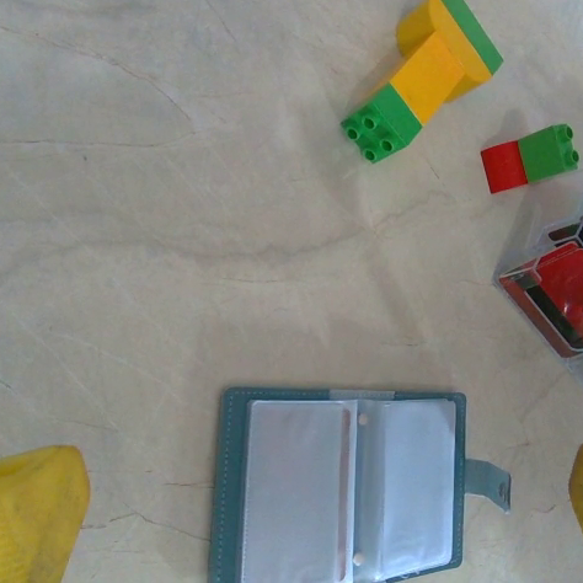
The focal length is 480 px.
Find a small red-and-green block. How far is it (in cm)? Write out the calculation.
Pixel: (547, 151)
Endpoints: (541, 130), (556, 173)
Size in pixels = √((556 - 541)² + (173 - 130)²) = 46 px
Physical size ≈ 3.1 cm
Depth = focal length × physical size / size in pixels = 480 × 3.1 / 46 = 32.3 cm
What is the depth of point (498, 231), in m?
0.346
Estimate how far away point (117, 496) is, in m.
0.203
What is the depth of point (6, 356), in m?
0.188
